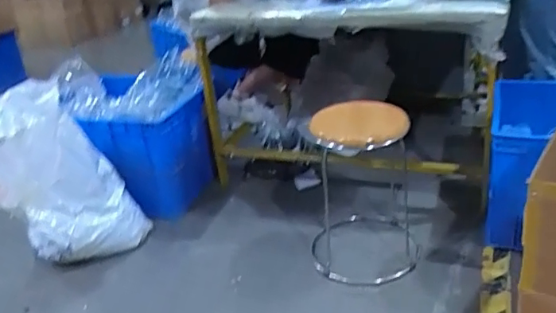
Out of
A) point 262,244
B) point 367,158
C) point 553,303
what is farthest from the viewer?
point 367,158

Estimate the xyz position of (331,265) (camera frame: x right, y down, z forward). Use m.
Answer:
(0.167, 0.339, 1.683)

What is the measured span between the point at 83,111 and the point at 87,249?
60.7 centimetres

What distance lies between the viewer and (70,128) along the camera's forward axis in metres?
1.811

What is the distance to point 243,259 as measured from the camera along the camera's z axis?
1.803 meters

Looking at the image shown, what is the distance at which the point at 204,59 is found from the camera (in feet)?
6.957

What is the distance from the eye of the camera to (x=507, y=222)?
5.813 ft

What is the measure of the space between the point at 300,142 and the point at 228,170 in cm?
41.4

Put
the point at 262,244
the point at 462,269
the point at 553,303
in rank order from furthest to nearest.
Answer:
the point at 262,244
the point at 462,269
the point at 553,303

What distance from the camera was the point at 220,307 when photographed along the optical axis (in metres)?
1.734

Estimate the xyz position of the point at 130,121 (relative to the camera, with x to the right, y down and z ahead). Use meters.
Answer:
(-0.550, -0.131, 2.037)

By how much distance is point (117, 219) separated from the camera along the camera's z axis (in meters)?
1.888

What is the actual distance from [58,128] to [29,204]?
0.852 ft

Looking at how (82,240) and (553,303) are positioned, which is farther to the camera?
(82,240)

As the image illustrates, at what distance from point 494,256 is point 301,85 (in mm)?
1357

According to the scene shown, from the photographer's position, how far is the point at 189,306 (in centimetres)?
181.4

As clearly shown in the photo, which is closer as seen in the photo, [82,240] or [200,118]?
[82,240]

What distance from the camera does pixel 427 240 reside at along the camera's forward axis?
1747 millimetres

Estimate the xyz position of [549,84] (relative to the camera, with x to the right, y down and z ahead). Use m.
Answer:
(1.048, -0.276, 2.024)

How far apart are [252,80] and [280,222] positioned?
90.7cm

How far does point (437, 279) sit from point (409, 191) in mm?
533

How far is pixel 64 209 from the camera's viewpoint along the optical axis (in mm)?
1761
